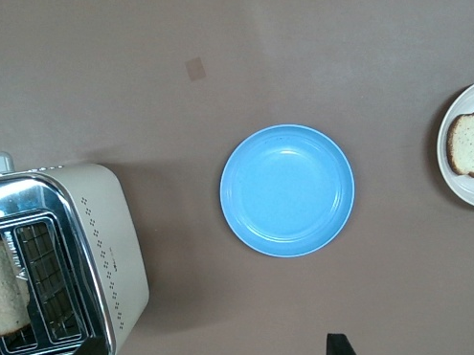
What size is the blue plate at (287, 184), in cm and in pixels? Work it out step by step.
Actual size ≈ 19.9 cm
Opposite edges: (220, 190), (353, 190)
Apparent size = 353 - 220 = 133 px
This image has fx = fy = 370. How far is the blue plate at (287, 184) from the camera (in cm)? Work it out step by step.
Distance from the camera = focal length × actual size / apparent size = 370 × 19.9 / 133 = 55.4 cm
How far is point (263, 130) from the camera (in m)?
0.540
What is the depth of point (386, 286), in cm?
60.0
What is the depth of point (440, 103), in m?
0.553
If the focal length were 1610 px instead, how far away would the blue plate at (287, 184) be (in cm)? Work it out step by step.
Distance from the camera = focal length × actual size / apparent size = 1610 × 19.9 / 133 = 240.9 cm
